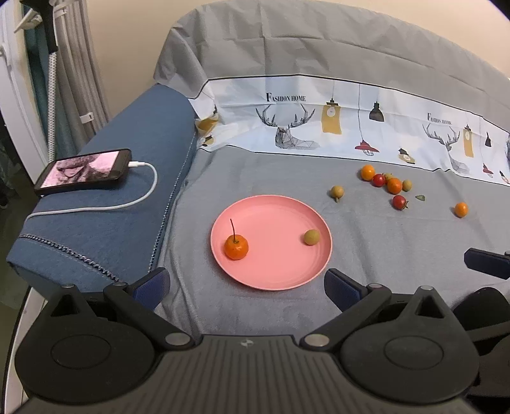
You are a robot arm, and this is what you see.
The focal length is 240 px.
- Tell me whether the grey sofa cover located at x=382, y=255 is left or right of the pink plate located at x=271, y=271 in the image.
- Right.
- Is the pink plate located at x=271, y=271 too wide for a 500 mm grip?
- No.
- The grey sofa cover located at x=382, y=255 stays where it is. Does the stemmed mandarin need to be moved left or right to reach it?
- Right.
